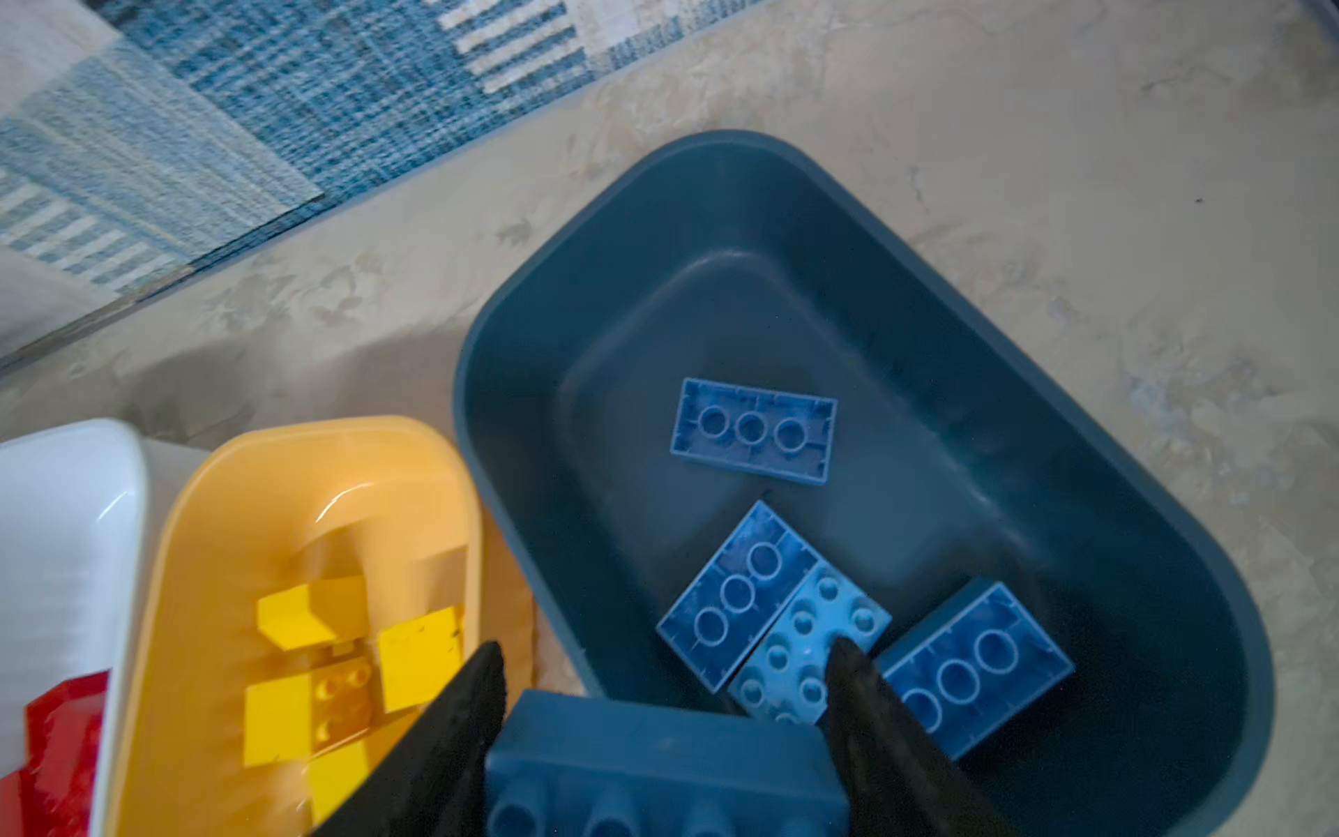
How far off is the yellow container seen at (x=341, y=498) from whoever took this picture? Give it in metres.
Estimated at 0.26 metres.
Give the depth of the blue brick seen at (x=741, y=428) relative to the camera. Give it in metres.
Depth: 0.20 metres.
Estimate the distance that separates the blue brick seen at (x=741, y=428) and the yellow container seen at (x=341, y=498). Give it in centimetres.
About 22 centimetres, straight-line.
